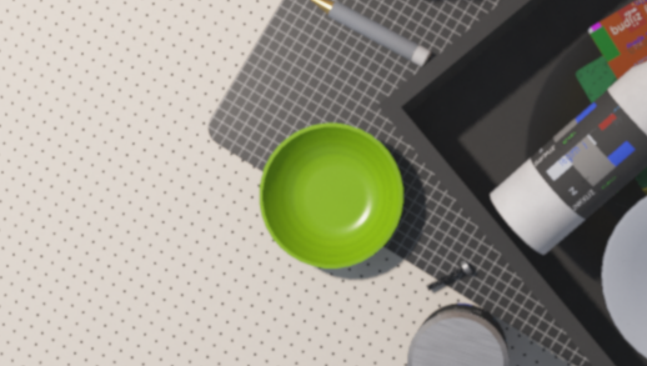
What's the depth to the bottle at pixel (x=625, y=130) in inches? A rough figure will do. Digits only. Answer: 34
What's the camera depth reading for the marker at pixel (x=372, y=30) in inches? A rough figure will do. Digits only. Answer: 39
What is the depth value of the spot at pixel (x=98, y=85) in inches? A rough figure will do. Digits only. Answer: 41
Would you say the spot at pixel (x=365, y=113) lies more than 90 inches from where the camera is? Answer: Nope
